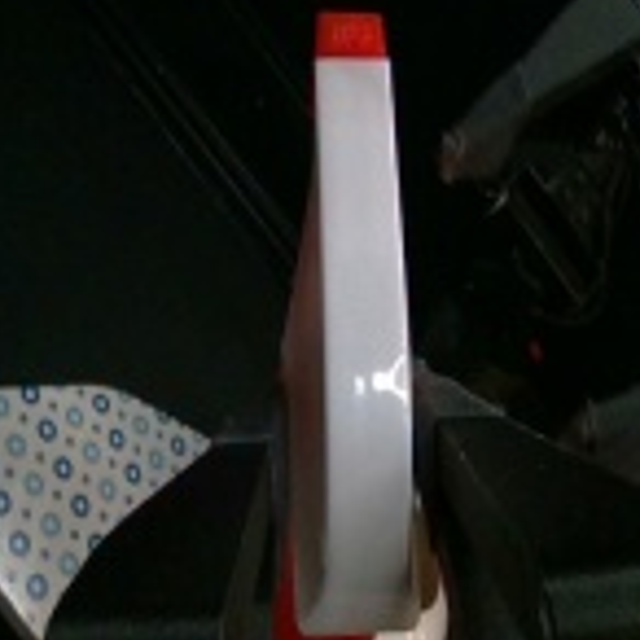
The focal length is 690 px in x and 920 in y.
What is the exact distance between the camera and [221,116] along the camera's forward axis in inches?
22.45

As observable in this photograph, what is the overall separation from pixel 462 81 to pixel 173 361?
1.185 feet

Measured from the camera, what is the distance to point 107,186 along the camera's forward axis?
45.6cm

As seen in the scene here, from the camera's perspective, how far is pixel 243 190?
543 millimetres

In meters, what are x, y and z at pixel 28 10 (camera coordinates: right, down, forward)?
(-0.201, -0.160, 0.473)

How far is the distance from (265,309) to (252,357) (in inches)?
1.55

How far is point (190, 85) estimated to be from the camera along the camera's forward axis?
1.821ft

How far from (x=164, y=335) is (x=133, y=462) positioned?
3.99 inches

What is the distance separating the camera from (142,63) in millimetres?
524

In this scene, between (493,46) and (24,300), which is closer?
(24,300)

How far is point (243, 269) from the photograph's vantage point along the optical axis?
0.515 m

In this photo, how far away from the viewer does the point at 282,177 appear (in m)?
0.598

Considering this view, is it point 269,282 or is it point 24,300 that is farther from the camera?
point 269,282

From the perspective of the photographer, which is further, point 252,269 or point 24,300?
point 252,269

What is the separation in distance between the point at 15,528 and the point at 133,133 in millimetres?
257

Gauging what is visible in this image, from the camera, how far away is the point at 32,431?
321 mm

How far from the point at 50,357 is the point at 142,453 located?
0.234 feet

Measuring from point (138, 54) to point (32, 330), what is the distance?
0.703 ft

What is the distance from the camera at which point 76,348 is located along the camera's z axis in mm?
392

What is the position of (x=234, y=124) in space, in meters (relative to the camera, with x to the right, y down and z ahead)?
(-0.072, -0.124, 0.580)

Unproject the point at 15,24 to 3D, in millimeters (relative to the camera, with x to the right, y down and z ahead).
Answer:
(-204, -149, 459)
